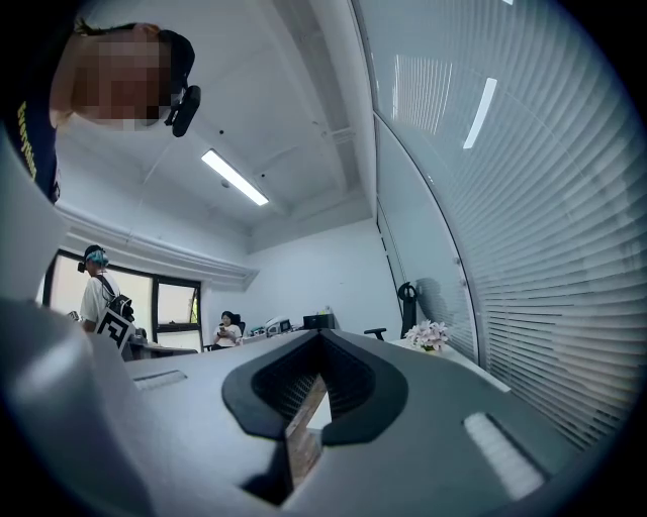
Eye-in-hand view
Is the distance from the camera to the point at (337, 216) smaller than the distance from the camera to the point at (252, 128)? no
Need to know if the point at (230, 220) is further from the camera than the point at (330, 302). yes
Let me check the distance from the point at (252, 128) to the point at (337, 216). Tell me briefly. That's roughly 2.20 metres.
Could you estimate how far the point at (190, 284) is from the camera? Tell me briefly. Roughly 2.37 metres.
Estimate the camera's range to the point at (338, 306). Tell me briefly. I'd estimate 2.68 metres.
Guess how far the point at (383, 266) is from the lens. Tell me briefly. About 2.60 metres from the camera.
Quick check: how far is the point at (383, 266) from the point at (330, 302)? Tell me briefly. roughly 1.18 metres
